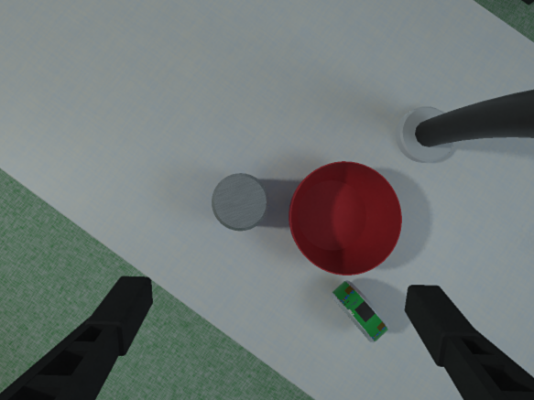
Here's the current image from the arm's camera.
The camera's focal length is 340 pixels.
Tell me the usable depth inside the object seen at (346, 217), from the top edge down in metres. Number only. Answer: 0.077
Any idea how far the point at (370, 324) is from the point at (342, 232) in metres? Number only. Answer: 0.140
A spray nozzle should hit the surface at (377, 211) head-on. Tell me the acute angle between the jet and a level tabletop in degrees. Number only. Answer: 23
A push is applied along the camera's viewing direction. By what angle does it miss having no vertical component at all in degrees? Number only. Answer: 87
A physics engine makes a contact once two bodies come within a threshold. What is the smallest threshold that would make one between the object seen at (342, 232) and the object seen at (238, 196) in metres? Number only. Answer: 0.031
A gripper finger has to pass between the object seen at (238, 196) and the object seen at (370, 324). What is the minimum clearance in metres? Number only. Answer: 0.151
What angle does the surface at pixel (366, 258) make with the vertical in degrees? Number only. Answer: 11
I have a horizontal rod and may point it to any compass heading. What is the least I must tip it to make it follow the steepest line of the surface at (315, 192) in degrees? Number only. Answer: 1
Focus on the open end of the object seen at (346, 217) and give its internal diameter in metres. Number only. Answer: 0.152
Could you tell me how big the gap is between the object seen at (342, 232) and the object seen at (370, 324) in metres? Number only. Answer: 0.019
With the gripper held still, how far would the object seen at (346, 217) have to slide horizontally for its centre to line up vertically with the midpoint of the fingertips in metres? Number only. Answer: 0.127
